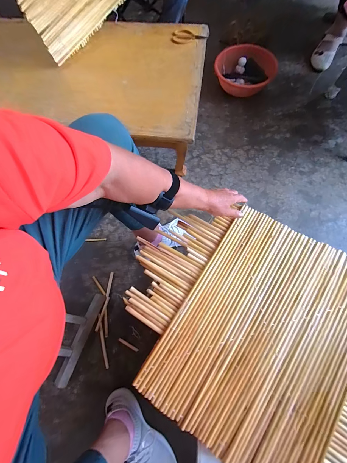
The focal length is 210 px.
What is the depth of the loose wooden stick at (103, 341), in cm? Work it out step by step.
Endpoints: (100, 322), (106, 369)
Real size ≈ 15.3 cm
Apparent size = √((106 - 100)² + (369 - 322)²) = 47 px
Distance from the camera = focal length · real size / apparent size = 210 · 15.3 / 47 = 68.4 cm
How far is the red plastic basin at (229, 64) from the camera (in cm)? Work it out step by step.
Endpoints: (213, 68), (277, 68)
Real size ≈ 30.1 cm
Apparent size = 277 - 213 = 64 px
Distance from the camera = focal length · real size / apparent size = 210 · 30.1 / 64 = 98.8 cm
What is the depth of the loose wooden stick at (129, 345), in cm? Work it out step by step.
Endpoints: (118, 339), (138, 351)
Real size ≈ 7.4 cm
Apparent size = √((138 - 118)² + (351 - 339)²) = 23 px
Distance from the camera = focal length · real size / apparent size = 210 · 7.4 / 23 = 67.6 cm
